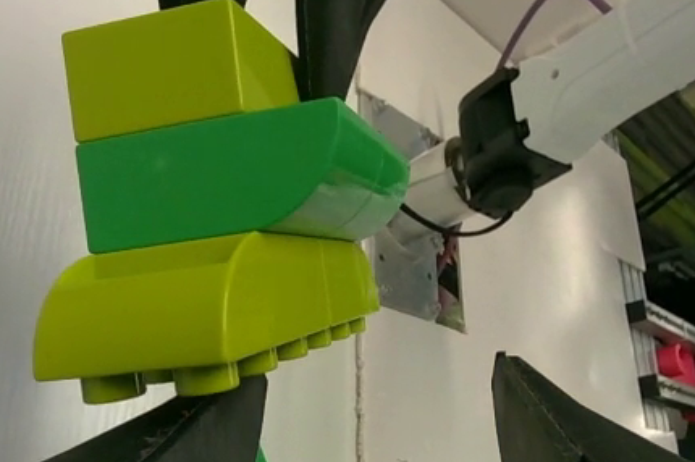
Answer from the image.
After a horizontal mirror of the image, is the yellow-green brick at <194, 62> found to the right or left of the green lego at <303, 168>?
right

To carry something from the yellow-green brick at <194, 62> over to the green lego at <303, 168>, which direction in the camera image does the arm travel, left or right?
right

